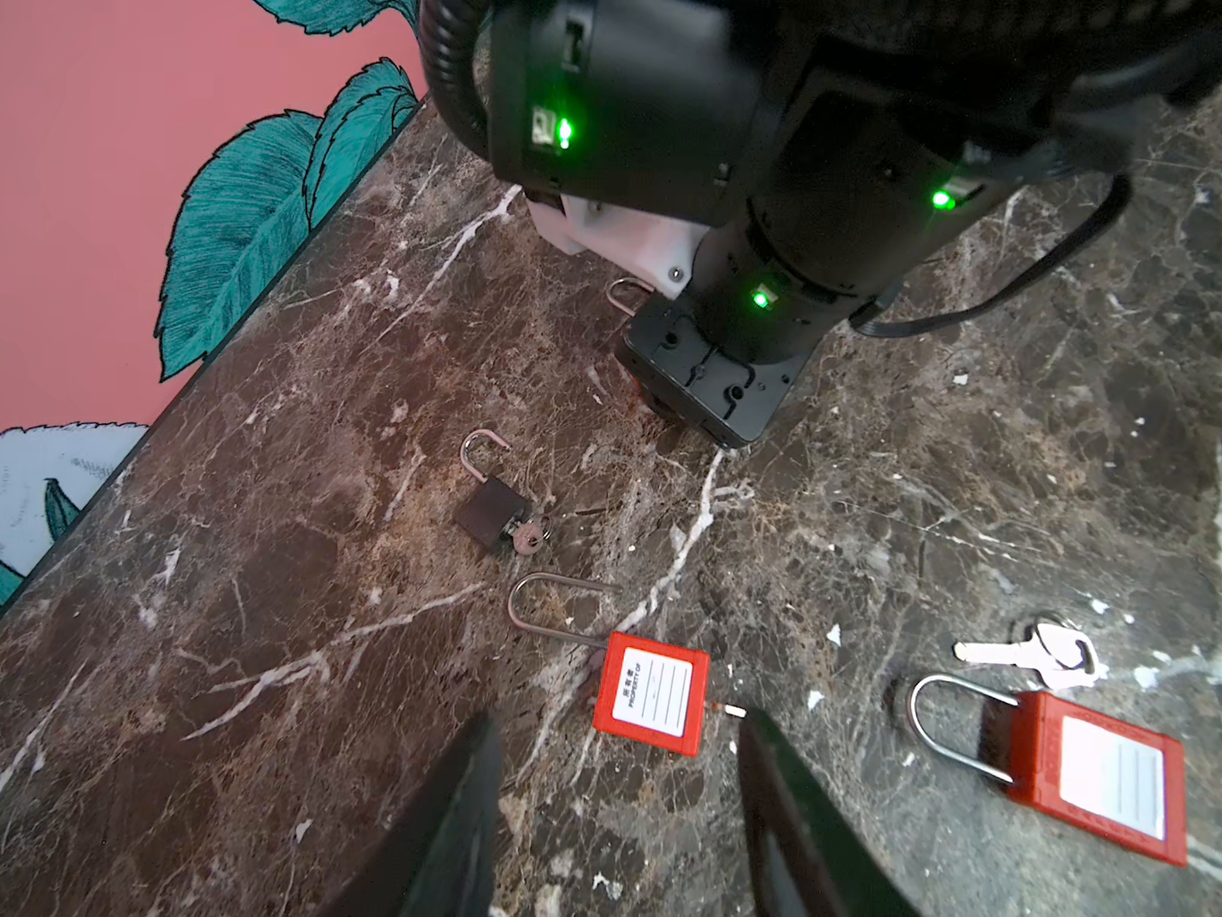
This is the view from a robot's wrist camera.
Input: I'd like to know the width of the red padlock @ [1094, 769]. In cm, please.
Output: approx. 3.9 centimeters
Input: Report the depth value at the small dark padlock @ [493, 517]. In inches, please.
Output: approx. 10.9 inches
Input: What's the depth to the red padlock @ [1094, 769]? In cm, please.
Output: approx. 18.7 centimeters
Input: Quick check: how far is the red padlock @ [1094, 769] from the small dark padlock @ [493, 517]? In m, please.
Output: approx. 0.267 meters
